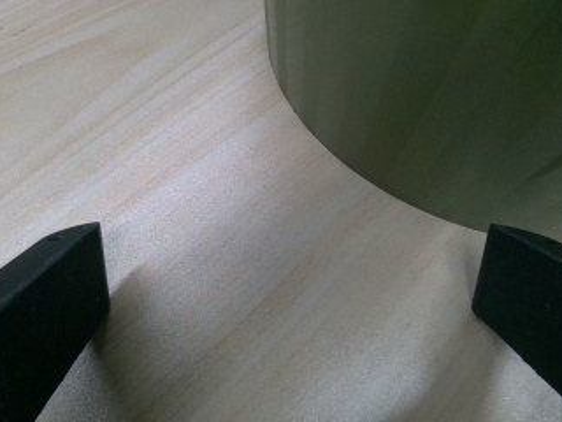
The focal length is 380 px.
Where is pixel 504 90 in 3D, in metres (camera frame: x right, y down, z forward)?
(0.040, -0.022, 0.071)

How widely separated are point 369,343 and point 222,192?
0.187ft

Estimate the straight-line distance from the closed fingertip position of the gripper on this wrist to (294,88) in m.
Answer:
0.046

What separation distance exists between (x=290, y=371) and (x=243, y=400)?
0.013 metres

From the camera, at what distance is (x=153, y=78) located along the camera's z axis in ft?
0.426

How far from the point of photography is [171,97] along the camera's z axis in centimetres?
12.6

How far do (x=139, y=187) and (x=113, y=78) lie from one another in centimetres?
4.6

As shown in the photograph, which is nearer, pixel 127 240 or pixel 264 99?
pixel 127 240

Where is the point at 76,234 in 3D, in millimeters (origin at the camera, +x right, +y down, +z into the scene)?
(-41, 5, 74)

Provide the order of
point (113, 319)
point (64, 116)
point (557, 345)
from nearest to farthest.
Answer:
point (557, 345), point (113, 319), point (64, 116)

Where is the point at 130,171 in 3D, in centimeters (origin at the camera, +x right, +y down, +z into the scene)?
(-4.6, -1.2, 11.3)

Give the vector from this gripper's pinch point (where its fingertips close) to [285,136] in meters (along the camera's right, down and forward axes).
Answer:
(-0.001, -0.031, 0.008)

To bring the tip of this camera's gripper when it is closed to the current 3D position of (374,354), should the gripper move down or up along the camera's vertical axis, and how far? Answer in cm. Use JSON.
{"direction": "down", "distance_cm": 2.7}

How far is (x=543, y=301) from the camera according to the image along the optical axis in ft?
0.242

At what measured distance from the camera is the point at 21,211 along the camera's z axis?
105mm

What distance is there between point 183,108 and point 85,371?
83 mm

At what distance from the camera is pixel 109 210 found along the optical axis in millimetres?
107

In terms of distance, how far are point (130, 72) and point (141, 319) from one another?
8.6cm

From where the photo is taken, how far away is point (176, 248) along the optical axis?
10.3 cm

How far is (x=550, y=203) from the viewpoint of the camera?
3.27 inches

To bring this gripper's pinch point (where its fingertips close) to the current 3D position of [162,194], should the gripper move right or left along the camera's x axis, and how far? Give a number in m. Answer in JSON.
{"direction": "left", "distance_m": 0.037}

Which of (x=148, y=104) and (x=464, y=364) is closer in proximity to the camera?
(x=464, y=364)

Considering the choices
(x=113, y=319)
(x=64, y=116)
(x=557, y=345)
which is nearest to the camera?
(x=557, y=345)

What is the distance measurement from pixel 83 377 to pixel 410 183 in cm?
9.6

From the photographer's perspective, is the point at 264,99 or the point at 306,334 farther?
the point at 264,99

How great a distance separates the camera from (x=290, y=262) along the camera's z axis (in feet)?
0.339

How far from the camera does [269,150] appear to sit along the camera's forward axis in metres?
0.119
